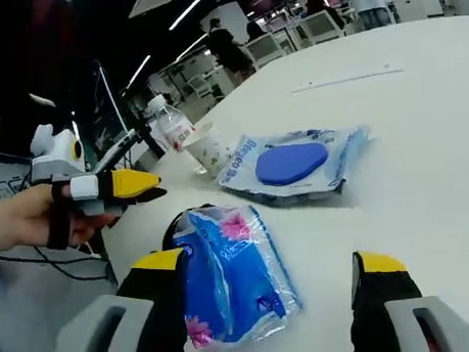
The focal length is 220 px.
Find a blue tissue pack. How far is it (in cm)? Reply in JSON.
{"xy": [240, 294], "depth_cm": 14.4}
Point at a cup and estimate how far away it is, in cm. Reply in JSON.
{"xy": [203, 144], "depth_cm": 32.8}
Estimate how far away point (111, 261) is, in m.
0.334
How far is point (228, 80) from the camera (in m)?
4.204
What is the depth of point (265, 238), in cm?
19.3
